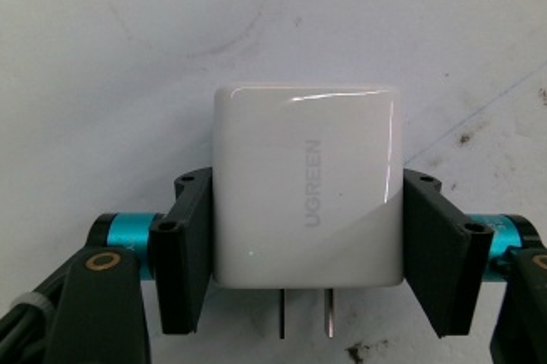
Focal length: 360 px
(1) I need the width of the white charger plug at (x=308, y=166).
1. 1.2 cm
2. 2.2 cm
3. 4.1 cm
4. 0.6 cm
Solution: 3.
